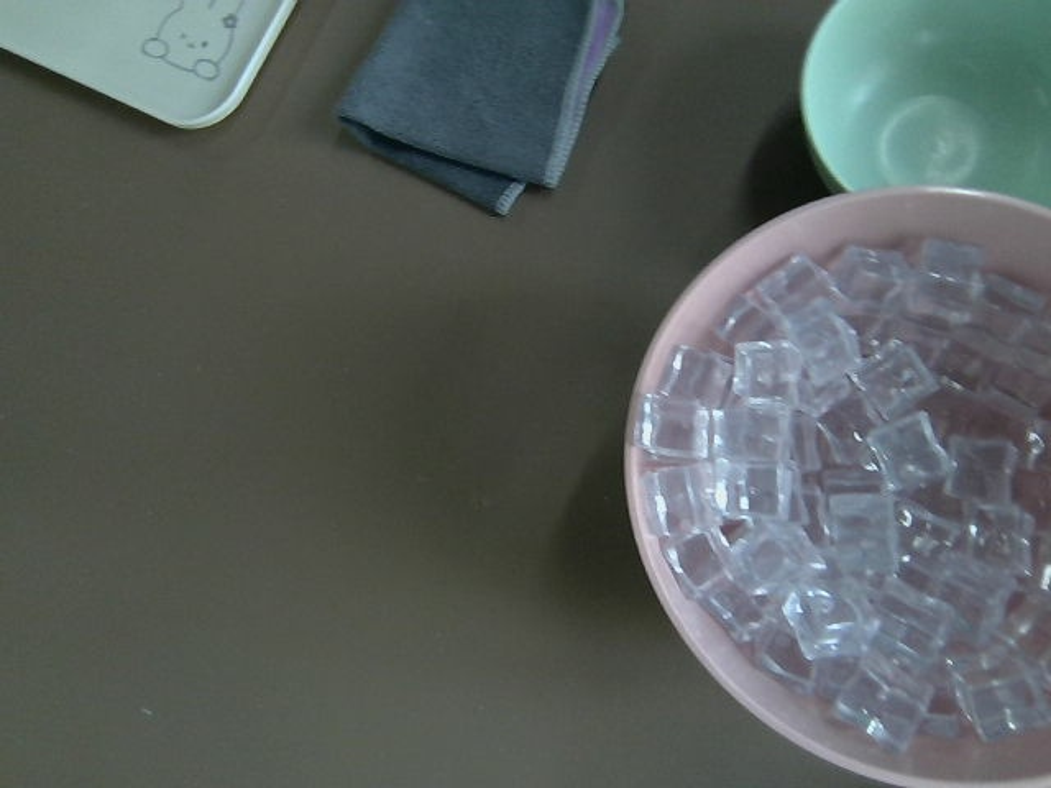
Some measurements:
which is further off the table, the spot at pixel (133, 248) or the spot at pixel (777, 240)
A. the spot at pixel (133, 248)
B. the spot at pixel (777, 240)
B.
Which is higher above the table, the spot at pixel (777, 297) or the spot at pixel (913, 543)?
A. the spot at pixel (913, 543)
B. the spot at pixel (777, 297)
B.
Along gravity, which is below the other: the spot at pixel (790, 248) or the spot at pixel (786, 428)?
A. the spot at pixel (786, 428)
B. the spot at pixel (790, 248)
A.
